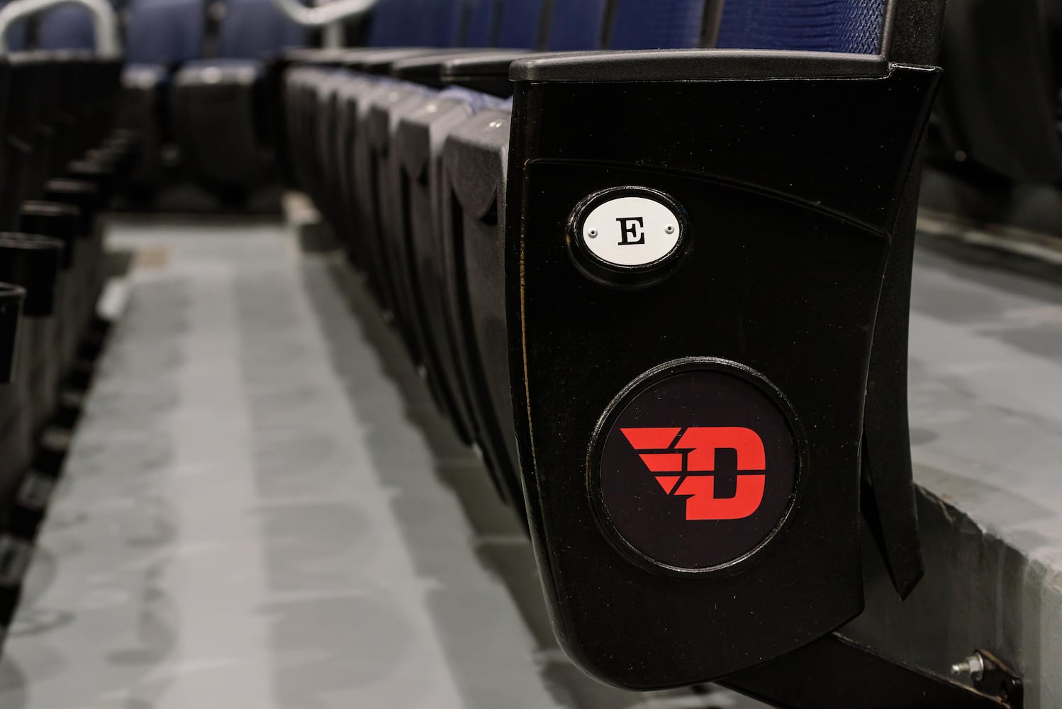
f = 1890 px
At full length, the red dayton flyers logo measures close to 11 centimetres.
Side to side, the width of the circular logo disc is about 15 centimetres.
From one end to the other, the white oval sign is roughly 7 centimetres.
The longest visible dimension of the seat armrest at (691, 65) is 26 centimetres.
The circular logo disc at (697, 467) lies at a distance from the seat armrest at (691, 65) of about 29 centimetres.
